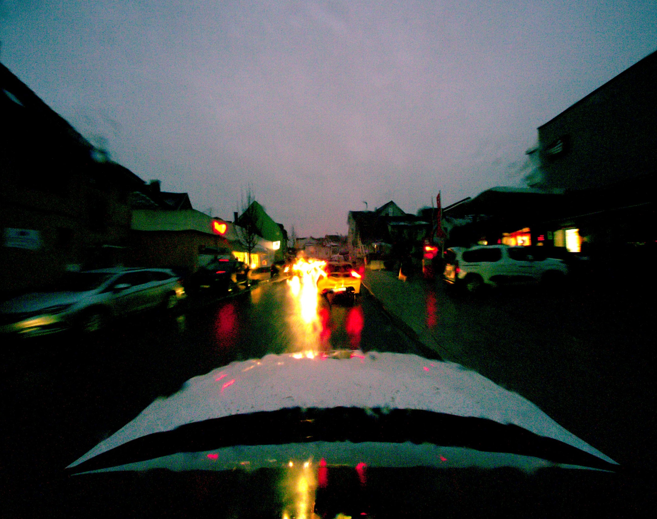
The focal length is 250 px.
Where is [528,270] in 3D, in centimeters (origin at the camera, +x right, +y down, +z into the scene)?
(731, 46, 918)

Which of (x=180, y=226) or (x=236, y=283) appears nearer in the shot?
(x=236, y=283)

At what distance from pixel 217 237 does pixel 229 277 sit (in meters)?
9.44

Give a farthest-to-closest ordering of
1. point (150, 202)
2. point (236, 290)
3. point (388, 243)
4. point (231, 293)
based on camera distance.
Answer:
point (388, 243) > point (150, 202) > point (236, 290) > point (231, 293)

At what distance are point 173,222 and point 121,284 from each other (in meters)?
11.5

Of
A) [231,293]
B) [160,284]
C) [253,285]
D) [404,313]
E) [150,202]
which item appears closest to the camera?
[404,313]

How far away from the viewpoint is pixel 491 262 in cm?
938

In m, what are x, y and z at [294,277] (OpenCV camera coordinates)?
(-4.21, 2.11, 26.74)

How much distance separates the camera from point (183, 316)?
24.3ft

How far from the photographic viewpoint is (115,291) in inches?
243

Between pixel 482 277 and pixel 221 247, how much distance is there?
19.0m

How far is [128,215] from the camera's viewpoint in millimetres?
15701

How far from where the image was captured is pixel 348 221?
62.8 m

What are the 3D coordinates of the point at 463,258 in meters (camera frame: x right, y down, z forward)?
(5.07, 0.00, 9.59)

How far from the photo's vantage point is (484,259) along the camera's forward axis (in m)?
9.42

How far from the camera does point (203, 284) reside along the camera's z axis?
38.3ft

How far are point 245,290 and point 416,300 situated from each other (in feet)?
29.9

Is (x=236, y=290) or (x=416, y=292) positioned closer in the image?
(x=416, y=292)

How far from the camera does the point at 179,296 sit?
8.63 m

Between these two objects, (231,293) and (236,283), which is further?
(236,283)

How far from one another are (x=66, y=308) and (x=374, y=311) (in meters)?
6.96

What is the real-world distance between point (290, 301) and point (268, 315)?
5.77ft

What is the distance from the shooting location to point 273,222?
51272 mm
